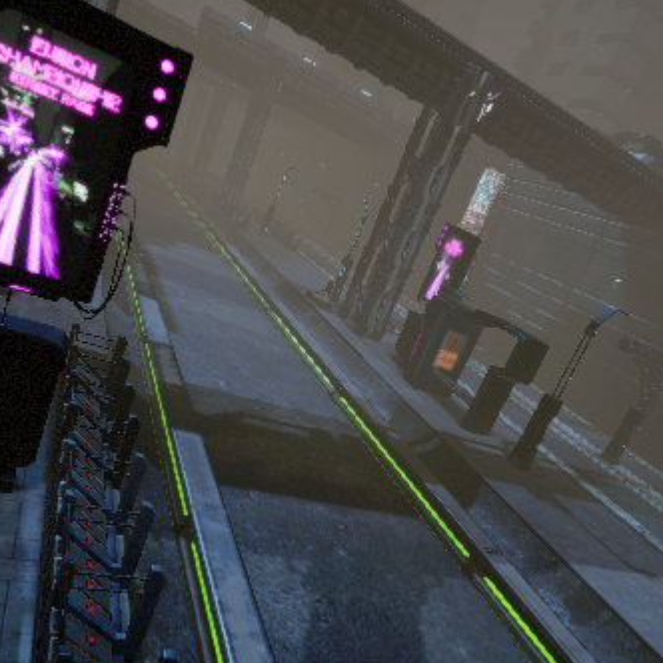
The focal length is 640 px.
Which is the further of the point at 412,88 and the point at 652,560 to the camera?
the point at 412,88

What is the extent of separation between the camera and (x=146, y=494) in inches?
462

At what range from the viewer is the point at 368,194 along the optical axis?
67.4 meters

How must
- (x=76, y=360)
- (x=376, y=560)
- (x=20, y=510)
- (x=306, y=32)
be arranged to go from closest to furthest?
(x=20, y=510), (x=76, y=360), (x=376, y=560), (x=306, y=32)

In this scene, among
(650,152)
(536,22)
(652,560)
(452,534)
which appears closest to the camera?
(452,534)

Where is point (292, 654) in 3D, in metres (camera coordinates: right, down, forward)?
(-0.60, 4.98, 9.27)

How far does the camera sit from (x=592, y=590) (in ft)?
42.7

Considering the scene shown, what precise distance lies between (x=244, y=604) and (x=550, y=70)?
241 feet

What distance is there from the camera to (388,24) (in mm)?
25337

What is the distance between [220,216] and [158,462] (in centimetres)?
4365

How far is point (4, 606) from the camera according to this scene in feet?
22.6

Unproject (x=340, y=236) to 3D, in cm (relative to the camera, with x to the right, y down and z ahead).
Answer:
(125, -960, 7088)

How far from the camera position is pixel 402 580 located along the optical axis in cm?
1254

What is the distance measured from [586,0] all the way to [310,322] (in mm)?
56631

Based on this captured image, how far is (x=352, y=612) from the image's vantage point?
1085 cm

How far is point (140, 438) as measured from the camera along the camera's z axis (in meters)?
13.9

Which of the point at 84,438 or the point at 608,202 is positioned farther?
the point at 608,202

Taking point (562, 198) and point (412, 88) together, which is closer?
point (412, 88)

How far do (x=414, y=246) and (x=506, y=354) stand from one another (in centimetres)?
1490

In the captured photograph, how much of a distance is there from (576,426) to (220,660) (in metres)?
25.9

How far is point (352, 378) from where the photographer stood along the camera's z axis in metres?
25.0

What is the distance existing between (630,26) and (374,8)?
47198 mm

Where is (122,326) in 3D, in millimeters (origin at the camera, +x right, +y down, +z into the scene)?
(-6384, 15, 20612)
